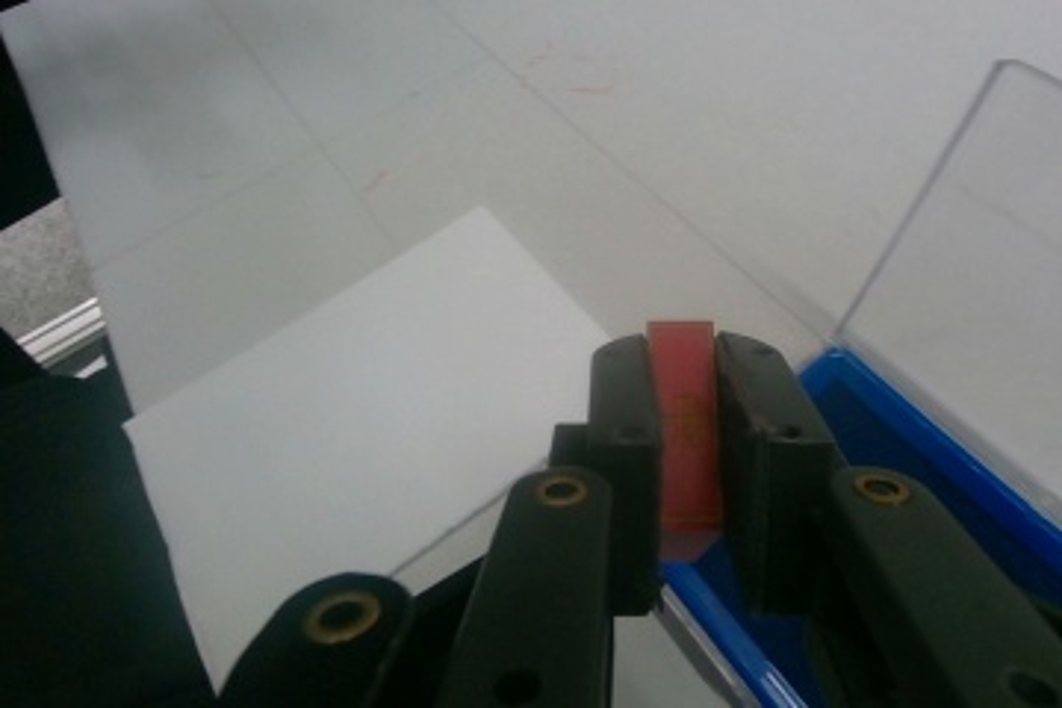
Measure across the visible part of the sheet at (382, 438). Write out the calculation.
Physical span ≈ 14.7 cm
Edge pixels: (174, 566), (584, 316)
Span in the image = √((584 − 174)² + (566 − 316)²) = 480 px
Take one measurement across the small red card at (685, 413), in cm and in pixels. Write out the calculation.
Physical span ≈ 4.0 cm
Edge pixels: (679, 323), (695, 559)
Span in the image = √((695 − 679)² + (559 − 323)²) = 237 px
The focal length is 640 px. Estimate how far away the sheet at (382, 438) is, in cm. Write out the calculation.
Depth = focal length × physical span ÷ span in the image = 640 × 14.7 ÷ 480 = 19.6 cm
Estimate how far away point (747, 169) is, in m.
0.251
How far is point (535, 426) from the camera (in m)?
0.202
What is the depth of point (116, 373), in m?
0.233
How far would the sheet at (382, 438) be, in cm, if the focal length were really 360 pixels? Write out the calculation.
Depth = focal length × physical span ÷ span in the image = 360 × 14.7 ÷ 480 = 11.0 cm
